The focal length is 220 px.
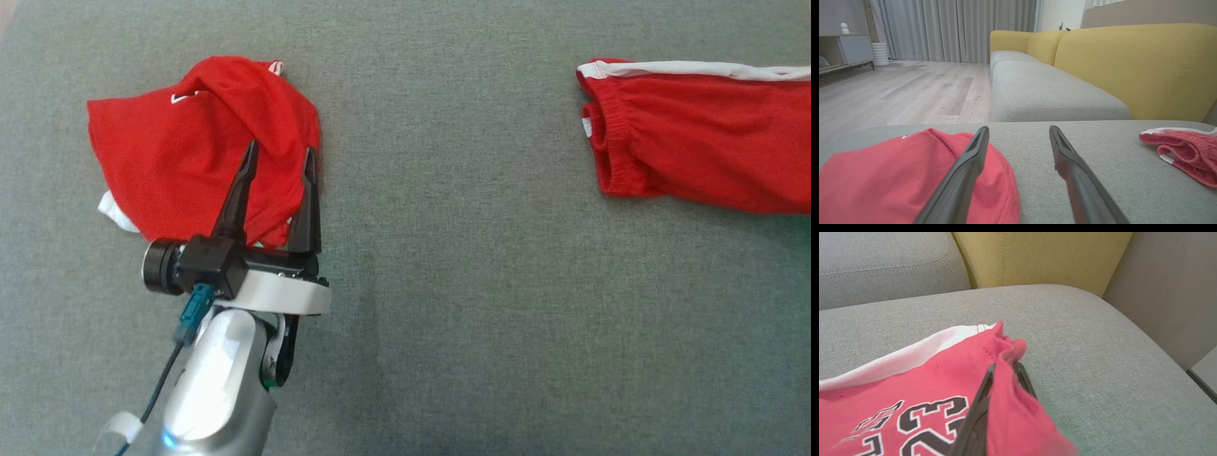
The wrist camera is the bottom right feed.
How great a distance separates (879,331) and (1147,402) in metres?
0.256

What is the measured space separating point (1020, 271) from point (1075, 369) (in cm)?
26.5

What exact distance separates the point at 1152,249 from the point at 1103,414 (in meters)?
0.419

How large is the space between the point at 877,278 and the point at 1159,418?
0.446m

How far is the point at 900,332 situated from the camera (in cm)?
20.9

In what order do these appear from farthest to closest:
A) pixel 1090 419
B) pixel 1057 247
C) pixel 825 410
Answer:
pixel 1057 247, pixel 1090 419, pixel 825 410

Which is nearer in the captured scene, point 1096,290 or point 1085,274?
point 1085,274

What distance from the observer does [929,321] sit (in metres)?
0.229

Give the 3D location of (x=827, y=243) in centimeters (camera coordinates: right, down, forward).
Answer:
(-34.2, -18.2, 36.2)

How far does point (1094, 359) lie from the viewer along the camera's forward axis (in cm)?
21.5

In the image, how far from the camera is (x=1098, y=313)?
288 millimetres

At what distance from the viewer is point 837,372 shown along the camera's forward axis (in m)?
0.164

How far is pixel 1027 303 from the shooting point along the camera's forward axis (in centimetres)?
28.0

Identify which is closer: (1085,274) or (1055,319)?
(1055,319)

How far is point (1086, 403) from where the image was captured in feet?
0.580

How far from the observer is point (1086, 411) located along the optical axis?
171 millimetres

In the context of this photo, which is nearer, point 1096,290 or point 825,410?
point 825,410

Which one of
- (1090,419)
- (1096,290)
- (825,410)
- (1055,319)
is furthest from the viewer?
(1096,290)

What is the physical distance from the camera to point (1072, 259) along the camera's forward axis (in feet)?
1.381

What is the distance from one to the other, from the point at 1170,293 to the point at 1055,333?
33.7 cm

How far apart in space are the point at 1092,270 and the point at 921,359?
0.413 m

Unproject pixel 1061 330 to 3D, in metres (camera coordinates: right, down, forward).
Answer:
(0.047, -0.015, 0.241)

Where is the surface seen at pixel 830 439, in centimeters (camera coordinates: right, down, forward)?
(-11.1, 5.7, 11.6)
